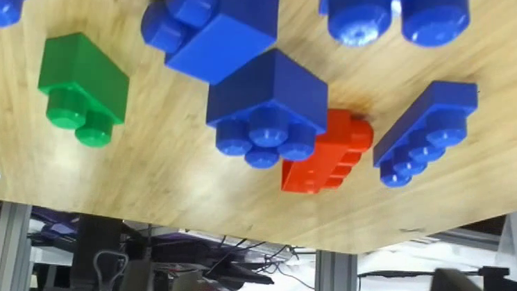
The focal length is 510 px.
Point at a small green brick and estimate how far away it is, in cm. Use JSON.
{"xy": [82, 82], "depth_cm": 32.9}
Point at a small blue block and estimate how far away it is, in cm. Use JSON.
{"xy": [428, 129], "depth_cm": 35.7}
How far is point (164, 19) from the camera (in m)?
0.269
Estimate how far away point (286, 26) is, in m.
0.305
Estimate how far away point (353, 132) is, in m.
0.404
